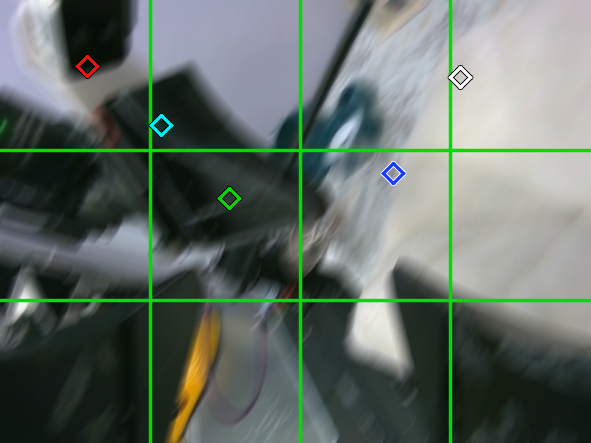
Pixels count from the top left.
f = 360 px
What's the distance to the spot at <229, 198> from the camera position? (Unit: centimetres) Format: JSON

{"value_cm": 20.2}

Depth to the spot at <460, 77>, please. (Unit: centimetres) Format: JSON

{"value_cm": 29.9}

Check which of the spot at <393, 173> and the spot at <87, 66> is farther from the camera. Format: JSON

{"value": "spot at <393, 173>"}

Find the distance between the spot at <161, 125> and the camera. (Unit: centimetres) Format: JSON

{"value_cm": 18.8}

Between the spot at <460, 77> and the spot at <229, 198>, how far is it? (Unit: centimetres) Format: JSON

{"value_cm": 22.6}

